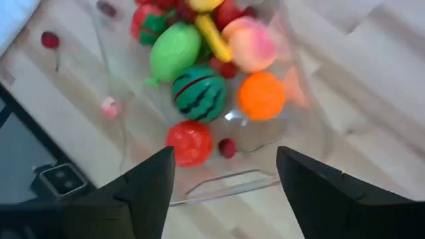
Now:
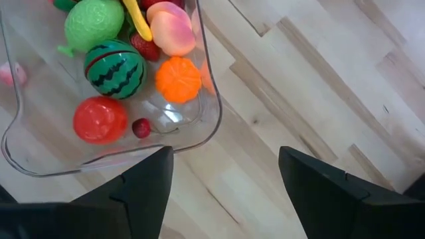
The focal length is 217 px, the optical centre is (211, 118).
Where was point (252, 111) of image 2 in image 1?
[345, 121]
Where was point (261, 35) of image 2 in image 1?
[347, 32]
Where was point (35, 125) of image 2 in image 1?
[132, 150]
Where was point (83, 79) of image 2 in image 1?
[168, 106]
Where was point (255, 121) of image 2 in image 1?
[349, 131]
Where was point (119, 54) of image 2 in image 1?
[203, 81]
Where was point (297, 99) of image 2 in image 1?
[404, 100]
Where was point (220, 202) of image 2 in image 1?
hidden
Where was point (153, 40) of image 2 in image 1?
[231, 60]
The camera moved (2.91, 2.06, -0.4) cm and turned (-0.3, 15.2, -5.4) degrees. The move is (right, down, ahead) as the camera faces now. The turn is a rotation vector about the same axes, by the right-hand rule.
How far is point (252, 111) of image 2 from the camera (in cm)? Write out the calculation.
In image 1: (345, 121)
Lens distortion: small
With the camera's turn undone = (345, 121) rotated by (0.3, -15.2, 5.4) degrees = (275, 128)
Disparity in x = 275 - 252 = 23 px
Pixels from centre = 275 - 211 = 64 px
Depth = (focal length × move right - pixels from centre × move ahead) / disparity = (217 × 2.91 - 64 × (-0.4)) / 23 = (631.47 - (-25.6)) / 23 = 657.07 / 23 = 28.6 cm
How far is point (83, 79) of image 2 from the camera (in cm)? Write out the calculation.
In image 1: (168, 106)
Lens distortion: small
With the camera's turn undone = (168, 106) rotated by (0.3, -15.2, 5.4) degrees = (105, 96)
Disparity in x = 105 - 83 = 22 px
Pixels from centre = 105 - 211 = -106 px
Depth = (focal length × move right - pixels from centre × move ahead) / disparity = (217 × 2.91 - (-106) × (-0.4)) / 22 = (631.47 - 42.4) / 22 = 589.07 / 22 = 26.8 cm
